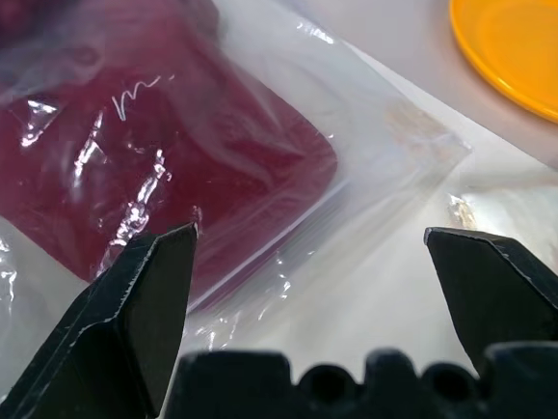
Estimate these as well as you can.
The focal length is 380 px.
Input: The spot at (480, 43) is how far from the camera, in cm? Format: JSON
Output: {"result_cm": 27.9}
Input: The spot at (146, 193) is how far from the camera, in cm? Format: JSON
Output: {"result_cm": 13.4}
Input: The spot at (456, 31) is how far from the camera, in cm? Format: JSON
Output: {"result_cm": 27.8}
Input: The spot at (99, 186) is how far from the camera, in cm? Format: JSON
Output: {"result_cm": 13.0}
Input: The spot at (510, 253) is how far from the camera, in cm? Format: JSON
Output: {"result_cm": 7.1}
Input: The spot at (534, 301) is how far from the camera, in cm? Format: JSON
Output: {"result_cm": 6.3}
